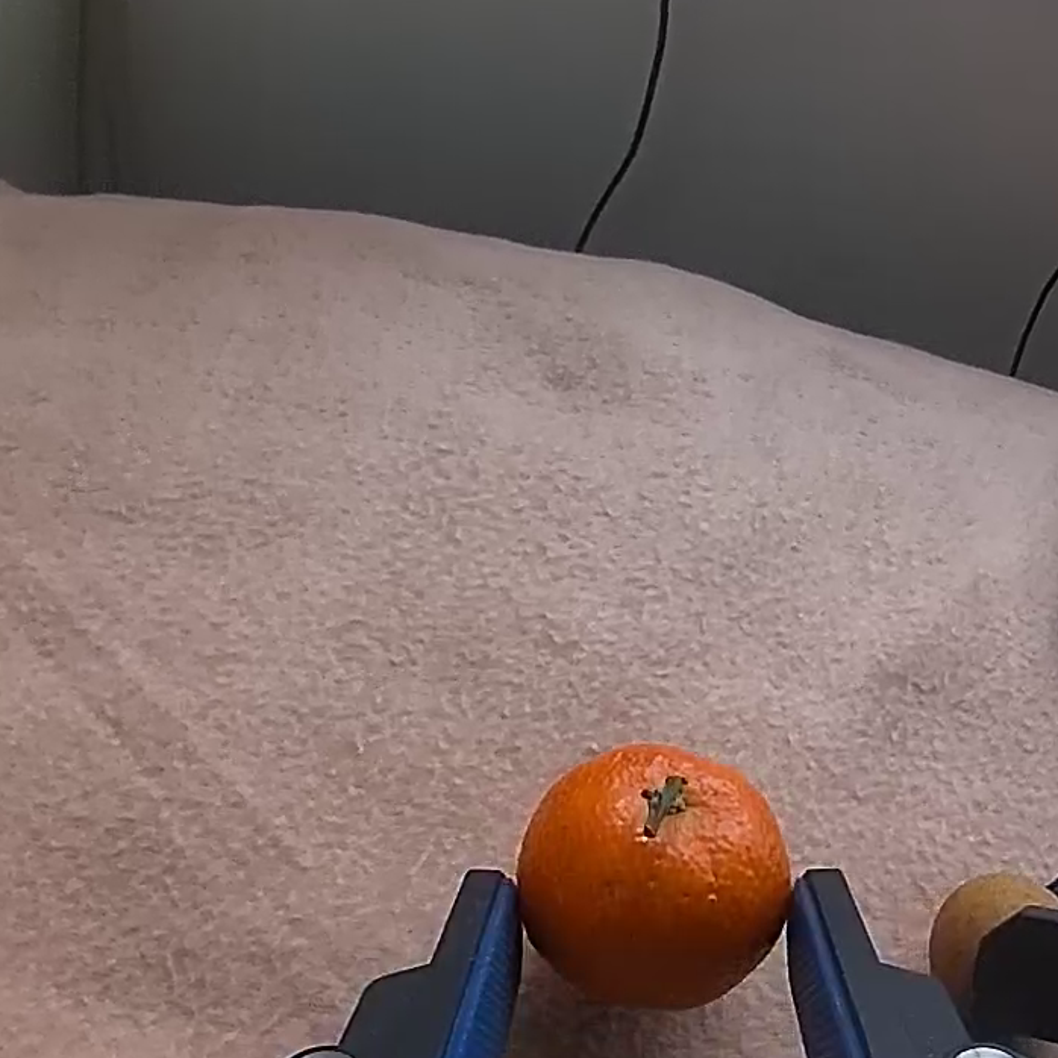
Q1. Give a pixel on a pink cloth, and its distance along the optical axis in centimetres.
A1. (144, 560), 15.9cm

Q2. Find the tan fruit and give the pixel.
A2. (986, 919)

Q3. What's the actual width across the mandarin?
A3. About 3.6cm.

